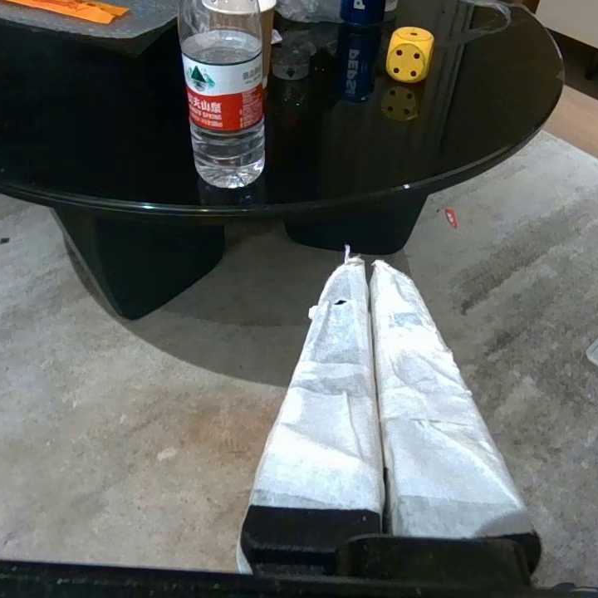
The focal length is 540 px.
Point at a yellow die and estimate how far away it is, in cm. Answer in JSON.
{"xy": [409, 59], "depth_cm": 63.1}
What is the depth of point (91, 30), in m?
0.703
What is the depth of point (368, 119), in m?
0.591
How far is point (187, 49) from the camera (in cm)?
40.5
